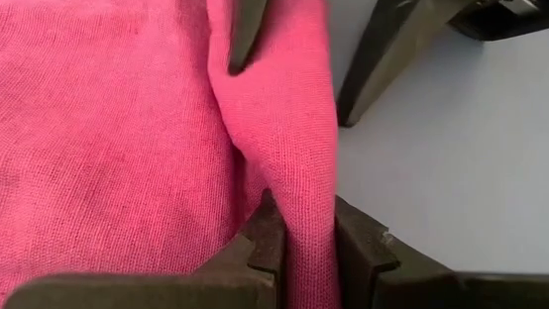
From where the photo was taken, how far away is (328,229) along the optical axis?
0.269ft

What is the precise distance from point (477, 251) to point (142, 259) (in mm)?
118

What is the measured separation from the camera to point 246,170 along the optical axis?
0.379ft

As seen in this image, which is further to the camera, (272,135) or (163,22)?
(163,22)

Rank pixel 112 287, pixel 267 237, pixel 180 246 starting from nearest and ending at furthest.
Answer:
pixel 112 287 < pixel 267 237 < pixel 180 246

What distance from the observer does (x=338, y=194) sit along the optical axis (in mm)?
114

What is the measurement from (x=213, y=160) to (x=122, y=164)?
0.031 metres

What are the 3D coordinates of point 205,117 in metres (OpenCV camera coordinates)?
(-0.025, -0.014, 0.117)

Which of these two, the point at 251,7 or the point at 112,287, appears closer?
the point at 112,287

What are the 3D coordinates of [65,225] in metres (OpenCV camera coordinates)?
(-0.065, 0.022, 0.098)

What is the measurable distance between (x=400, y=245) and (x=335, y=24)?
10.2 cm

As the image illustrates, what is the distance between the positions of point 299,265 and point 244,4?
0.269 ft

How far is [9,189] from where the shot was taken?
0.330 ft

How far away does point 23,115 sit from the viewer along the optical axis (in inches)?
4.34

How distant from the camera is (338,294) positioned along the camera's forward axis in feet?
0.261

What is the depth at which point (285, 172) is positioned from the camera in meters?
0.087

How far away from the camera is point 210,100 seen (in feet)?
0.393

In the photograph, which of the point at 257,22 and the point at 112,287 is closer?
the point at 112,287

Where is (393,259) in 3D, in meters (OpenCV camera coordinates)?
(0.023, 0.020, 0.062)

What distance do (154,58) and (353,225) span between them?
0.098 metres

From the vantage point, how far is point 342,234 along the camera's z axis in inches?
3.04

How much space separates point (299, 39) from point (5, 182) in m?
0.106

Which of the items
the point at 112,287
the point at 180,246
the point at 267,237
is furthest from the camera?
the point at 180,246
